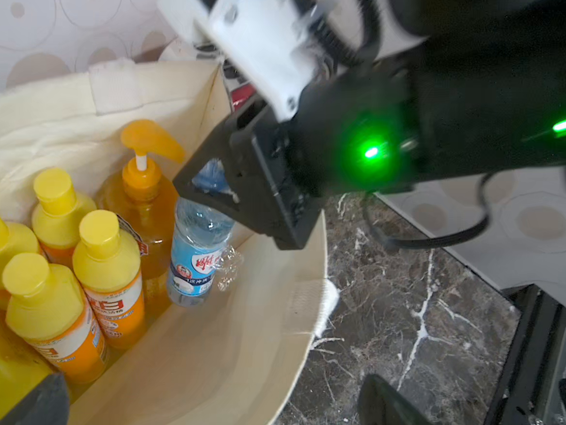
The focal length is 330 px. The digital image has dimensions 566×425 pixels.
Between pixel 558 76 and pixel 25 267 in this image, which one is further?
pixel 25 267

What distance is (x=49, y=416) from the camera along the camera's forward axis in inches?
2.90

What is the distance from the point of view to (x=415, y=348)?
52.5 cm

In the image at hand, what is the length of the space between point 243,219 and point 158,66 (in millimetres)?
141

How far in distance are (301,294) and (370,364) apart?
297 mm

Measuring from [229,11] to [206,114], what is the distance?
5.58 inches

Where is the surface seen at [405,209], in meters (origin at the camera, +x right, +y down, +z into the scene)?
(0.237, -0.007, 0.733)

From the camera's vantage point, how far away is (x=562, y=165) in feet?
0.439

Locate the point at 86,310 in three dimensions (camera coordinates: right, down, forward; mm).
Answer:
(-157, 73, 233)

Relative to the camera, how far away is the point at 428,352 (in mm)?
527

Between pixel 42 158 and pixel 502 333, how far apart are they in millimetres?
671

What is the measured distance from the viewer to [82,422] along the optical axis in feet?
0.988

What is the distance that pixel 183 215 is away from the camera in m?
0.238

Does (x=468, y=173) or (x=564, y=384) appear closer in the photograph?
(x=468, y=173)

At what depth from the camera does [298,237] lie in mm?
171

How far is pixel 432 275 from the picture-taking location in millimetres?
609

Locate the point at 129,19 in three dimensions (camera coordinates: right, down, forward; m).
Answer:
(-0.263, -0.311, 0.510)

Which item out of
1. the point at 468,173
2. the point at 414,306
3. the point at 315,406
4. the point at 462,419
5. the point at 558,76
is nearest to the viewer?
the point at 558,76

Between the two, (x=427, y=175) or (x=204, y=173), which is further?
(x=204, y=173)

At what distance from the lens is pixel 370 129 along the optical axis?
0.149 m

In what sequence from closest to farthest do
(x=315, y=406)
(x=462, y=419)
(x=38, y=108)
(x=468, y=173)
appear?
(x=468, y=173), (x=38, y=108), (x=315, y=406), (x=462, y=419)

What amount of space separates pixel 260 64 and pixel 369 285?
0.460m

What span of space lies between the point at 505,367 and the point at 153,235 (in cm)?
54.6
